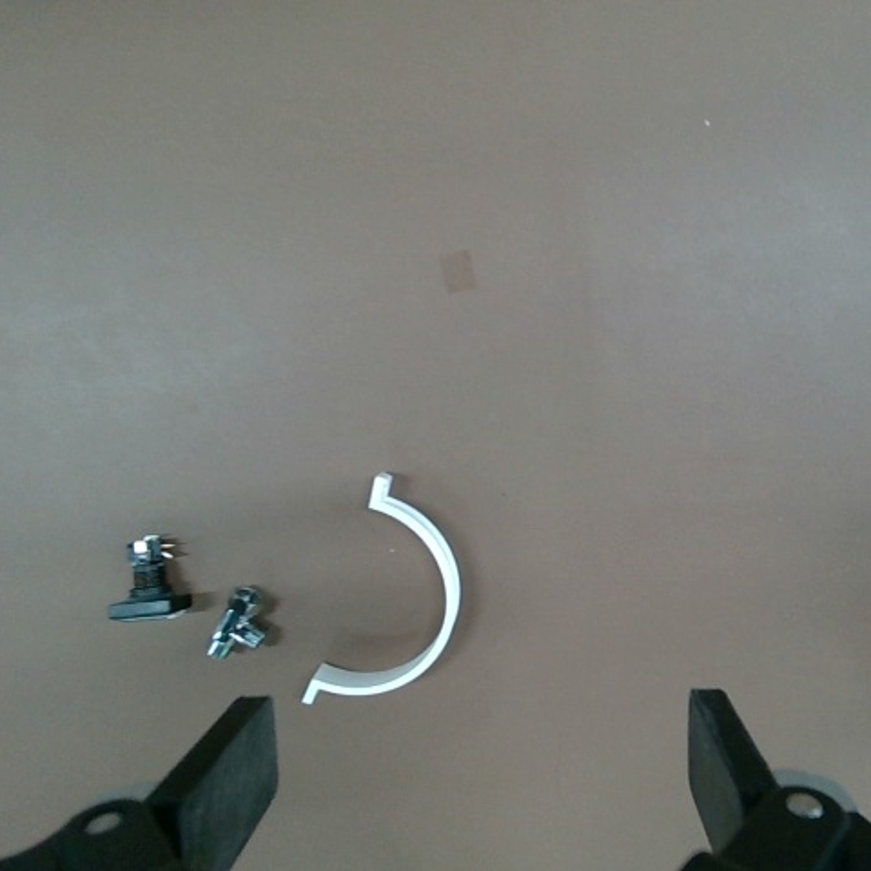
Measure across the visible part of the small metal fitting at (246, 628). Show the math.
Real size ≈ 3.9 cm
Opposite edges: (221, 617), (266, 637)
Apparent size = √((266 - 221)² + (637 - 617)²) = 49 px
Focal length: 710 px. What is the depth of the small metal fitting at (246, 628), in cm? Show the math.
Distance = focal length × real size / apparent size = 710 × 3.9 / 49 = 56.5 cm
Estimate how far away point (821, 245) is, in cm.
52.4
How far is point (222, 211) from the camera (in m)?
0.536
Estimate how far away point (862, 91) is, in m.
0.512
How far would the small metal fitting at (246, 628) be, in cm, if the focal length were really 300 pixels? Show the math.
Distance = focal length × real size / apparent size = 300 × 3.9 / 49 = 23.9 cm
